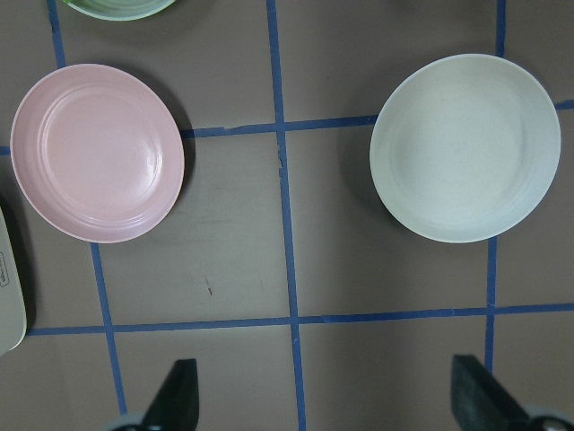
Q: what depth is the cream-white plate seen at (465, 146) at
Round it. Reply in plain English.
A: The depth is 46 centimeters.
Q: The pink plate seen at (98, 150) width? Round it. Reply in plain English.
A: 20 centimeters
